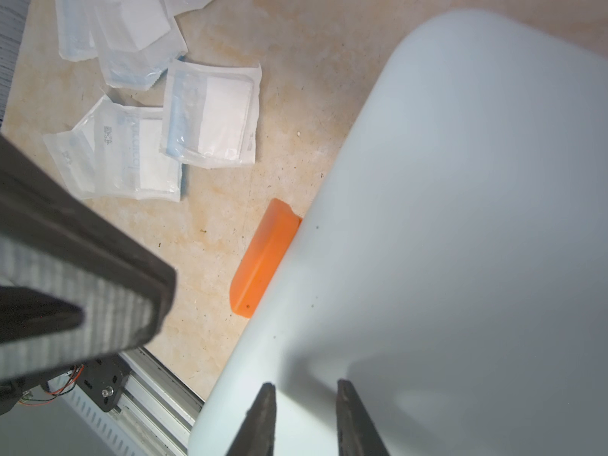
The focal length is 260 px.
Question: What is the depth value of pixel (289, 257)?
A) 9.8 cm
B) 5.4 cm
Answer: A

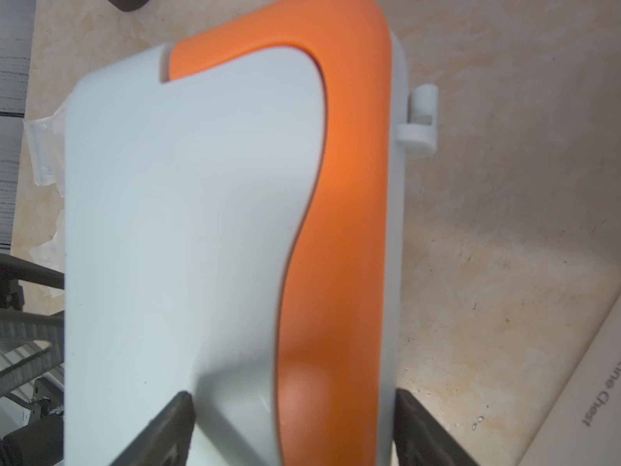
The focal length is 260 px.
Question: What is the depth value of pixel (366, 169)?
A) 3.9 cm
B) 1.2 cm
C) 2.2 cm
D) 6.9 cm
Answer: D

